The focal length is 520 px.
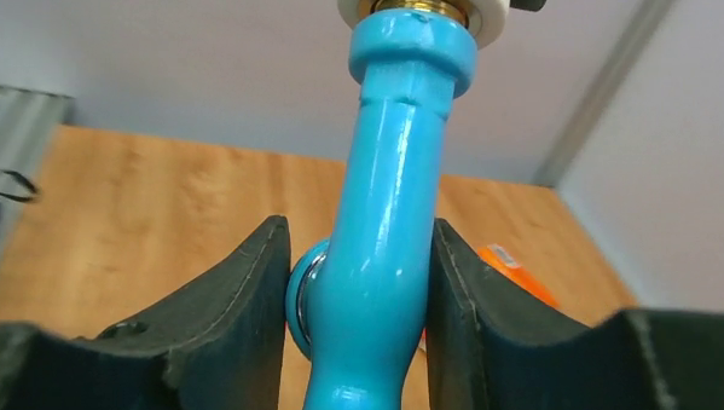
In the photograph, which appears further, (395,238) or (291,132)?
(291,132)

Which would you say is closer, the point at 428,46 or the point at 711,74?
the point at 428,46

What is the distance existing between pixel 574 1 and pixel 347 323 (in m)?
0.714

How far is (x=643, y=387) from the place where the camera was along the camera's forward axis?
35 millimetres

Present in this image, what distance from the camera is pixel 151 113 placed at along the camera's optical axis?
0.663 m

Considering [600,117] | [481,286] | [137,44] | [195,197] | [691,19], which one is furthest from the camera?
[600,117]

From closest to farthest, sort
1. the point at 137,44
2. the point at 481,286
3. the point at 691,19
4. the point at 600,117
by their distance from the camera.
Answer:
the point at 481,286 → the point at 137,44 → the point at 691,19 → the point at 600,117

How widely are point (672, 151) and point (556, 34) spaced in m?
0.219

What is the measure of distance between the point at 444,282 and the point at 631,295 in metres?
0.680

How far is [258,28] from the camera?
2.037 feet

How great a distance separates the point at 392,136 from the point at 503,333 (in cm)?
5.3

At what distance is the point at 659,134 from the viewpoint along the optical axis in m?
0.695

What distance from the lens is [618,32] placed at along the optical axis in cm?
72.9

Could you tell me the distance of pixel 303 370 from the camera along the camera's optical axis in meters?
0.447

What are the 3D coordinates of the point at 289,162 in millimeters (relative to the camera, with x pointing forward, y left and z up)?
(672, 94, 56)

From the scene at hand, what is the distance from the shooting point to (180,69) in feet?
2.082

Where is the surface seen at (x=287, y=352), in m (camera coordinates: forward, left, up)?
(0.455, 0.065, -0.127)

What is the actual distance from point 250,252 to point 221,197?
48.3 cm

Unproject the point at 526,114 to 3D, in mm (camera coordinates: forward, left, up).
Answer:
(792, -253, 140)

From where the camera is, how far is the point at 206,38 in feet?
2.020

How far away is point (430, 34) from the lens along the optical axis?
0.339 ft

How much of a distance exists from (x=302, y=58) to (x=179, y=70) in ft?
0.508

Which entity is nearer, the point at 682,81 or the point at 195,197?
the point at 195,197
